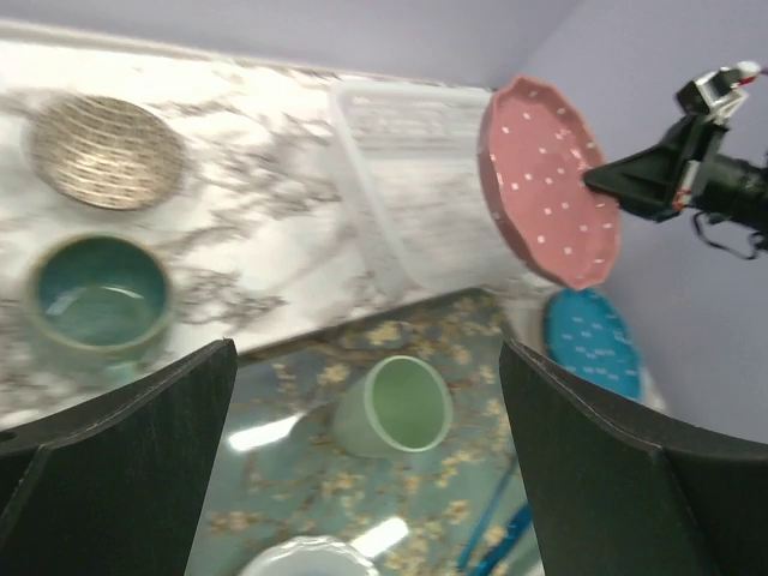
- If the wrist camera were remounted upside down, on which side of the dark teal mug would the gripper show up in its photos, left or right?
Options: right | left
- left
- If the gripper pushed the dark teal mug sideways away from itself, which way would the dark teal mug slide, left or right, from the camera's view?
Options: left | right
- left
- If the pink plate at pixel (537, 150) were pushed a little toward the left edge of the frame, would it get farther from the centre?
Options: yes | no
- no
